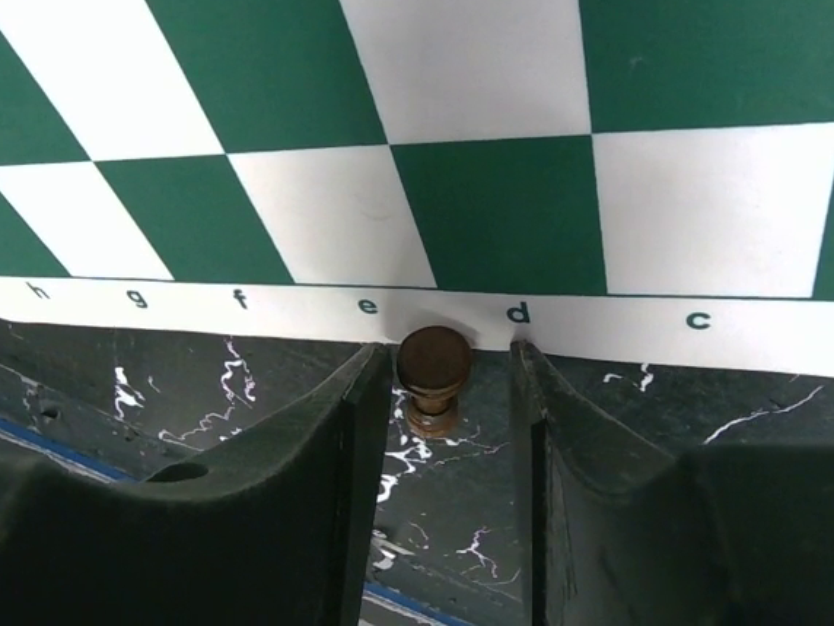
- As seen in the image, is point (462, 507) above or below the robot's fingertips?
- Below
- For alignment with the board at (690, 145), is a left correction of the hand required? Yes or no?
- No
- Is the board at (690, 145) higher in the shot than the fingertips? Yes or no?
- Yes
